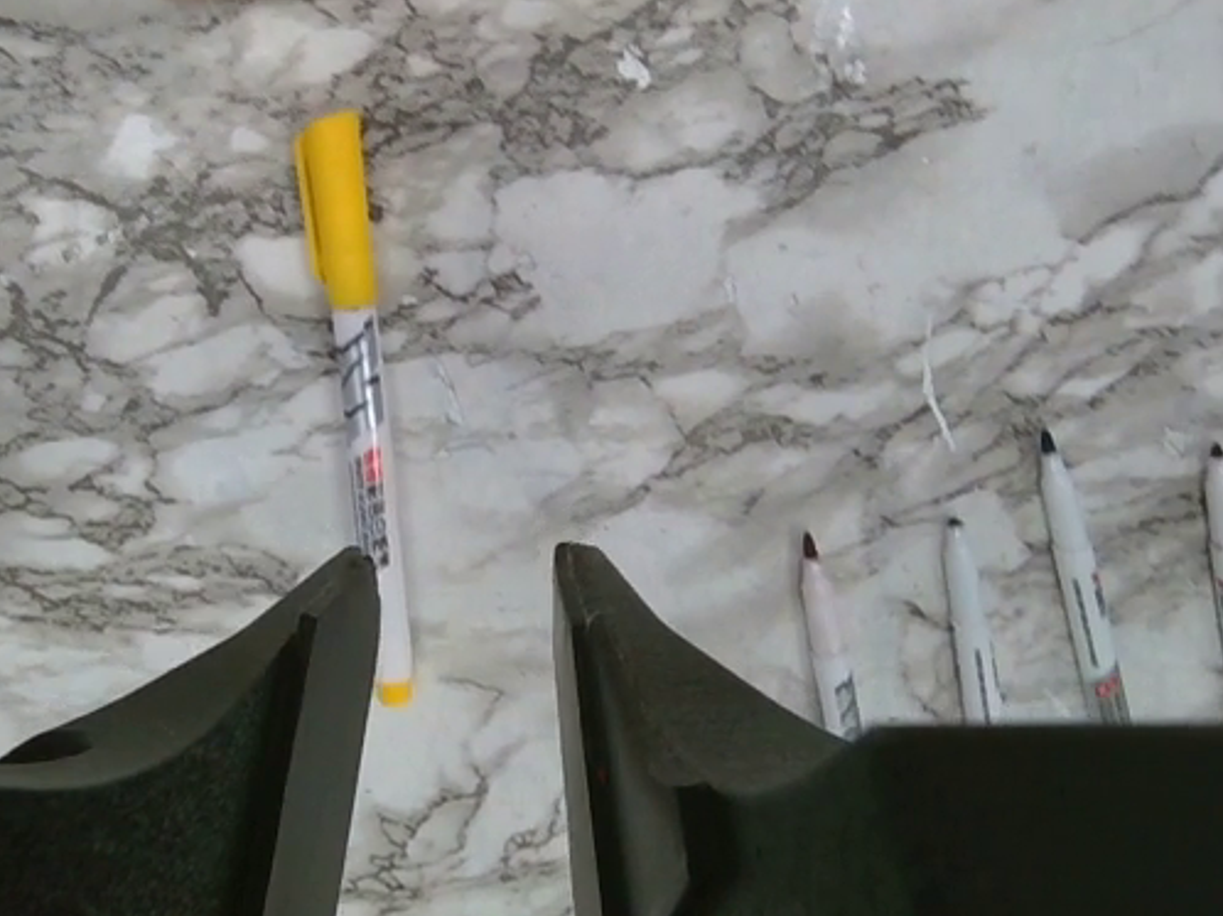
**Question:** How wide is the yellow cap near x=330, y=151 where the fingers would close on it?
**Answer:** 1.4 cm

**Question:** What is the maximum extent of the yellow cap near x=330, y=151?
**Answer:** 4.0 cm

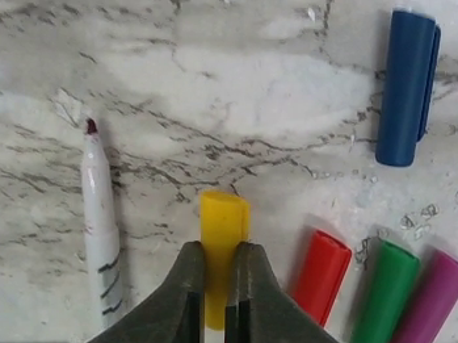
**Question:** What is the maximum extent of the blue cap near x=416, y=34?
**Answer:** 4.0 cm

